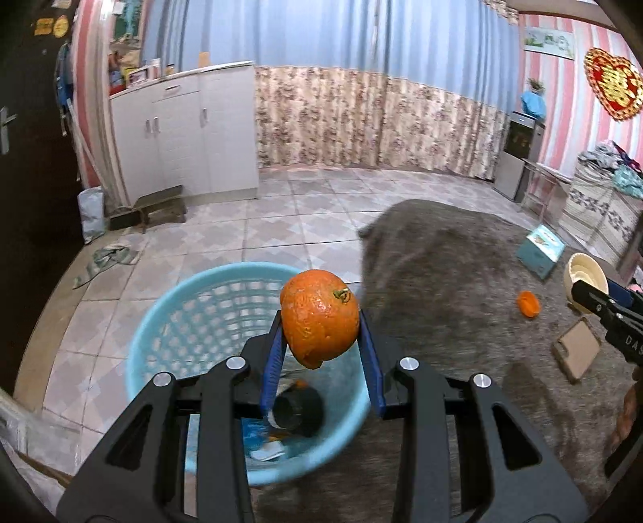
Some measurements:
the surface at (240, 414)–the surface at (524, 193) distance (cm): 315
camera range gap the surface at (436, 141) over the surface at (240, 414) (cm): 215
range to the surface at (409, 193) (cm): 189
